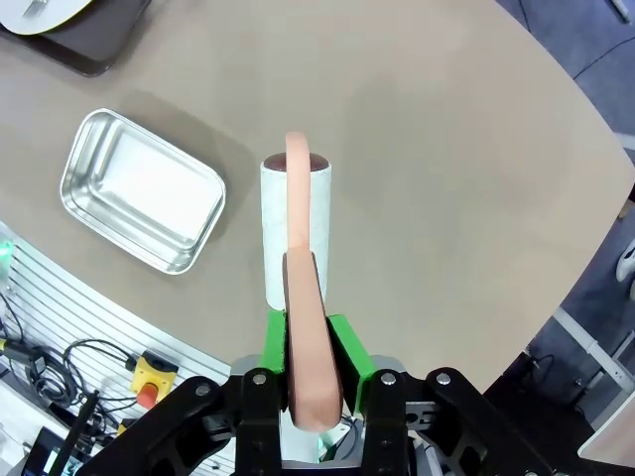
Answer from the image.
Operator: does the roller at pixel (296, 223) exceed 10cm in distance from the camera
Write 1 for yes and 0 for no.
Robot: 1
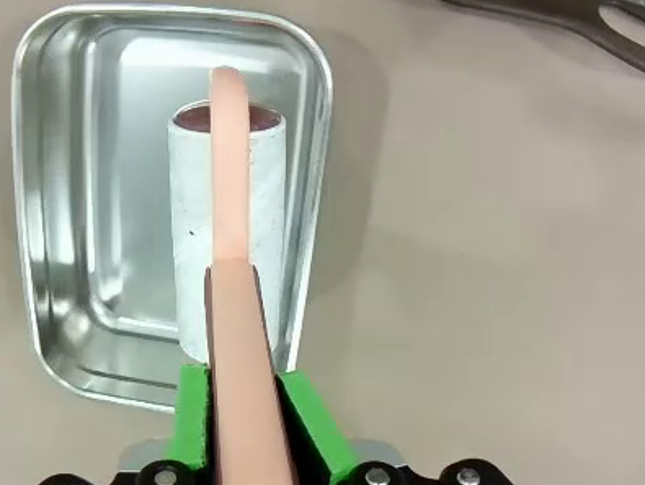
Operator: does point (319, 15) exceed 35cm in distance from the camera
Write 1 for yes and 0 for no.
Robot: 0
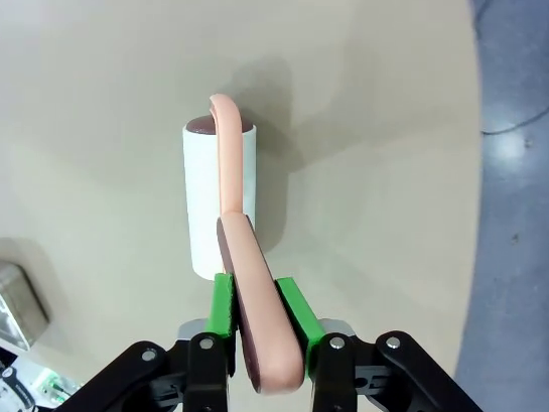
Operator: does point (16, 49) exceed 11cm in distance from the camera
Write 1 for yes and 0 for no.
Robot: 1
